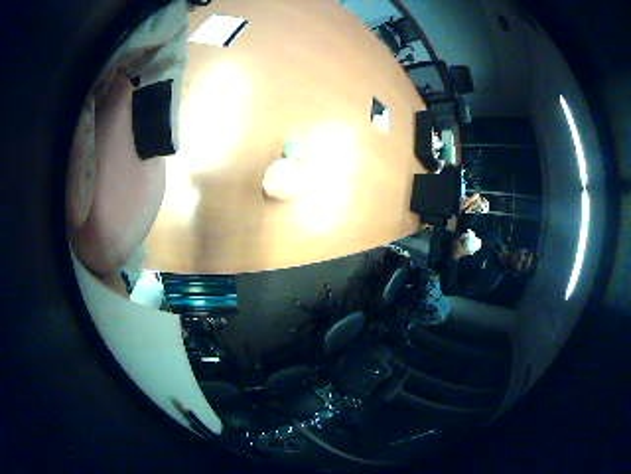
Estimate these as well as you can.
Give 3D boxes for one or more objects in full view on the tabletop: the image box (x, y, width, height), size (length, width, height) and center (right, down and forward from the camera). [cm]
1. white round object: [262, 158, 42, 41], [9.6, 8.1, 8.8], [-9.3, -14.0, 34.5] cm

